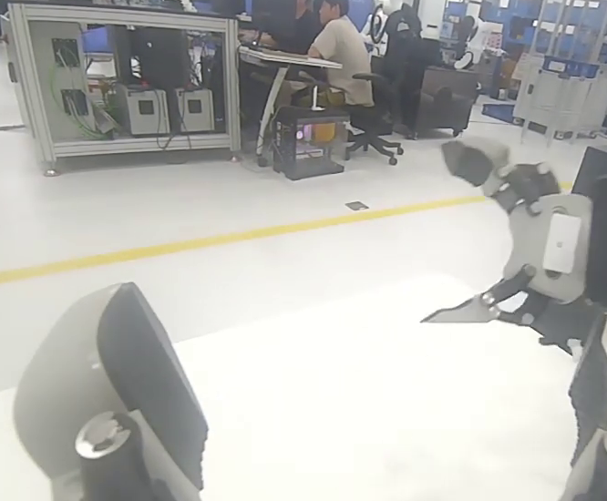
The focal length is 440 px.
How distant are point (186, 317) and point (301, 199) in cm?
132.7

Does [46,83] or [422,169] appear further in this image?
[422,169]

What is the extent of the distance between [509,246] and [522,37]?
4.723 metres

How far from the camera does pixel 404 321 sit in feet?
2.205

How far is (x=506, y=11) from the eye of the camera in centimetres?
598.0

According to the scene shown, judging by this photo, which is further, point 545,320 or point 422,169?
point 422,169

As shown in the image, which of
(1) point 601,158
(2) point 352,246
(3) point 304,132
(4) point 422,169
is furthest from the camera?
(4) point 422,169

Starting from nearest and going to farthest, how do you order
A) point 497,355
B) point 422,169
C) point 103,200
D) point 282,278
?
point 497,355
point 282,278
point 103,200
point 422,169

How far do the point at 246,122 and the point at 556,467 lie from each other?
10.956 ft

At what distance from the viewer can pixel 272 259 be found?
7.252 ft

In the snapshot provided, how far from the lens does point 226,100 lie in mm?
3213

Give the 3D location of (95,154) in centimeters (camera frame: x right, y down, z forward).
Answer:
(-128.6, -59.1, 300.6)

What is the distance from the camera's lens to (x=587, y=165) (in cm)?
79.9

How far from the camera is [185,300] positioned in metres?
1.890

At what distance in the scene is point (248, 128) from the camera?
349.3 cm

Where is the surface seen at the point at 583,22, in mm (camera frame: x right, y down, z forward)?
(3229, -2696, 4777)

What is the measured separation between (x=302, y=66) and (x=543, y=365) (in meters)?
2.873

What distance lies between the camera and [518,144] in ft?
14.942

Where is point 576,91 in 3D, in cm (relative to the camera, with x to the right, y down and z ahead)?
(304.4, -182.1, 460.5)

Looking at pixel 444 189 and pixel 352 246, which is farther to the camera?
pixel 444 189

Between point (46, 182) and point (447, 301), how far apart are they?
110.68 inches

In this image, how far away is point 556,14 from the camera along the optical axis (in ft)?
16.640

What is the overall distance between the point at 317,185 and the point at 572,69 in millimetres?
3733
